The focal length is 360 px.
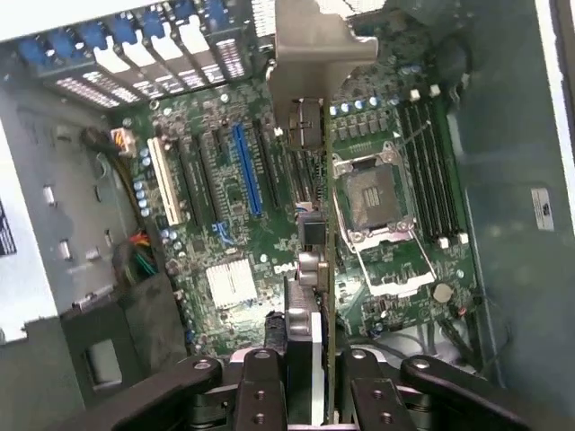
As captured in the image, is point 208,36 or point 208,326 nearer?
point 208,36

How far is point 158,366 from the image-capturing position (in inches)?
11.04

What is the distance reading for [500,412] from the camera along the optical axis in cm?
7.9

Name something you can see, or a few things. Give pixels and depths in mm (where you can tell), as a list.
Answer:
- gpu (316, 260)
- CPU socket (374, 201): 358 mm

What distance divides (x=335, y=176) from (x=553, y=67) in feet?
0.622

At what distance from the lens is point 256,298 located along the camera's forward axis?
0.363 metres

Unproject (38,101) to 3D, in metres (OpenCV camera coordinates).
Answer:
(-0.177, -0.084, 0.248)

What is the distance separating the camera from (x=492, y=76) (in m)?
0.267

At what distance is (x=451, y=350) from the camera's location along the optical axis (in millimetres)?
390

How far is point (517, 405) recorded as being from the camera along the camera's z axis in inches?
3.19

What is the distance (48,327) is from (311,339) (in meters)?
0.190

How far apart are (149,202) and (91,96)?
108 millimetres

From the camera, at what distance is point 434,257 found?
0.365 meters

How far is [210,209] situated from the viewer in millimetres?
351

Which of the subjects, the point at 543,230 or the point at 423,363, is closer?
the point at 423,363

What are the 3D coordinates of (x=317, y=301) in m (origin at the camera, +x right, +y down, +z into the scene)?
(0.011, 0.030, 0.128)

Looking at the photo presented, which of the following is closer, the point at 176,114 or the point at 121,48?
the point at 121,48

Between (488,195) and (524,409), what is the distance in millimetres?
275
